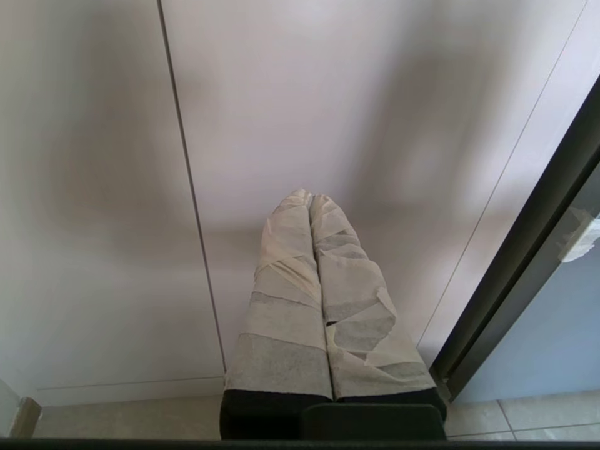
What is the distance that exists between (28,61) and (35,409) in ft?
3.301

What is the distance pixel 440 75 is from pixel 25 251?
2.152 ft

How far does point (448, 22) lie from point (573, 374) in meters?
0.978

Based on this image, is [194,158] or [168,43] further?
[194,158]

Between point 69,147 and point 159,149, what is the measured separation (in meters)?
0.112

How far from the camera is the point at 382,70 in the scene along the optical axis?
0.491 metres

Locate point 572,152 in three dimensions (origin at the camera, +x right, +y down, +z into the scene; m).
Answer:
(0.401, -0.107, 0.636)

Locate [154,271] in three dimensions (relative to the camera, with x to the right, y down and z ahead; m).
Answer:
(-0.257, 0.081, 0.699)

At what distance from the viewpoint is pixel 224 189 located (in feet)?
1.927

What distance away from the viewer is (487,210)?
70.0 cm

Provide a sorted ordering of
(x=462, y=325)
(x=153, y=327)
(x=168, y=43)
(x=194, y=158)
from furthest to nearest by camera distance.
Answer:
1. (x=462, y=325)
2. (x=153, y=327)
3. (x=194, y=158)
4. (x=168, y=43)

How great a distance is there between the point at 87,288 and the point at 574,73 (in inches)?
31.58

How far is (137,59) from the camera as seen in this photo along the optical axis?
1.436 ft

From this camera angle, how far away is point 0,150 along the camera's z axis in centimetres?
49.1

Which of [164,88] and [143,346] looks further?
[143,346]

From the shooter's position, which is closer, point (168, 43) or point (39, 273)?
point (168, 43)

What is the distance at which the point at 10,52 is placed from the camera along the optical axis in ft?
1.354

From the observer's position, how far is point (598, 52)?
0.520 meters

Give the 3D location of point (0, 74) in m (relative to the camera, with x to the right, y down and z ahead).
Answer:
(-0.327, -0.164, 0.427)

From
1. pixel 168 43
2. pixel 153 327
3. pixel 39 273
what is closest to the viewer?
pixel 168 43

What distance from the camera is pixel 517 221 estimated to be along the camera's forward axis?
2.572 feet

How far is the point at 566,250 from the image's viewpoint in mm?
671

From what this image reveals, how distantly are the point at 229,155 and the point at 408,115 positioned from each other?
0.239m
